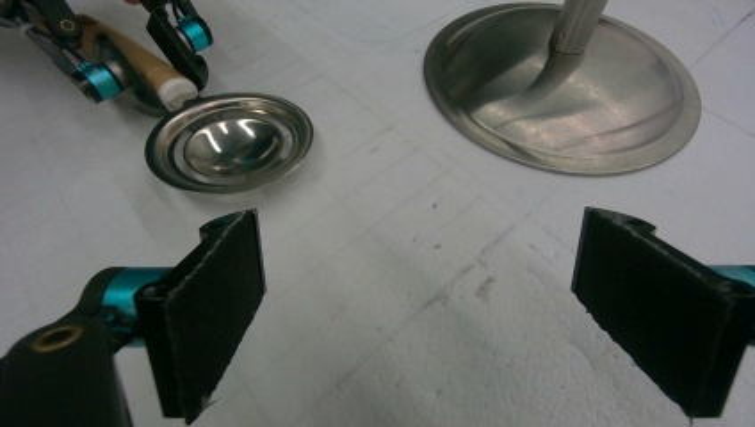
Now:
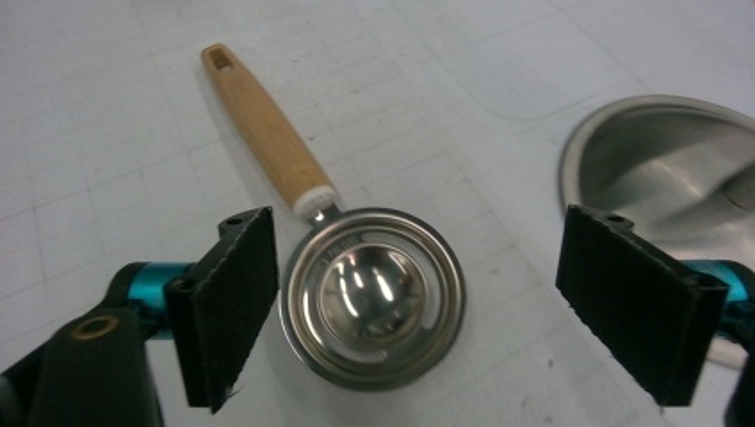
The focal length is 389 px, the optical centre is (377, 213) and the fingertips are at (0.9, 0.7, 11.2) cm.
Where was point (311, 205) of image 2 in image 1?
[174, 94]
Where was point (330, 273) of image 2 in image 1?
[195, 136]
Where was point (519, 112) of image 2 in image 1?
[384, 36]
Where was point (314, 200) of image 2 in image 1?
[175, 89]
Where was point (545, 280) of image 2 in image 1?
[422, 147]
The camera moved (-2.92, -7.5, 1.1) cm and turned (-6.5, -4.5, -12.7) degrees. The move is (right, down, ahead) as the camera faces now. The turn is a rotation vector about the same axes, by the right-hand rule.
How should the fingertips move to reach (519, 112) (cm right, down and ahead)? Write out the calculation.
In image 1: (384, 36)
Lens distortion: small
With the camera's turn undone = (384, 36) rotated by (6.5, 4.5, 12.7) degrees = (462, -12)
Shift in y = -12 - 112 = -124 px
Pixels from centre = -12 - 213 = -225 px
Depth = (focal length * move down - pixels from centre * move ahead) / shift = (389 * (-7.5) - (-225) * 1.1) / (-124) = (-2917.5 - (-247.5)) / (-124) = -2670 / (-124) = 21.5 cm
Right of the camera = (x - centre x) * depth / focal length = (519 - 377) * 21.5 / 389 = 7.8 cm
Down from the camera = (y - centre y) * depth / focal length = (112 - 213) * 21.5 / 389 = -5.6 cm
Offset = (right, down, depth) - fingertips = (7.8, -5.6, 21.5) - (0.9, 0.7, 11.2) = (6.9, -6.3, 10.3) cm
Is that point where the fingertips would close? no
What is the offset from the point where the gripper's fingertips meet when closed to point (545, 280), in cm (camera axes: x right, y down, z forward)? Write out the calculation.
In image 1: (422, 147)
Lens distortion: small
With the camera's turn undone = (422, 147) rotated by (6.5, 4.5, 12.7) degrees = (474, 115)
Shift in y = 115 - 280 = -165 px
Pixels from centre = 115 - 213 = -98 px
Depth = (focal length * move down - pixels from centre * move ahead) / shift = (389 * (-7.5) - (-98) * 1.1) / (-165) = (-2917.5 - (-107.8)) / (-165) = -2809.7 / (-165) = 17.0 cm
Right of the camera = (x - centre x) * depth / focal length = (545 - 377) * 17.0 / 389 = 7.3 cm
Down from the camera = (y - centre y) * depth / focal length = (280 - 213) * 17.0 / 389 = 2.9 cm
Offset = (right, down, depth) - fingertips = (7.3, 2.9, 17.0) - (0.9, 0.7, 11.2) = (6.4, 2.2, 5.8) cm
Is that point where the fingertips would close? no
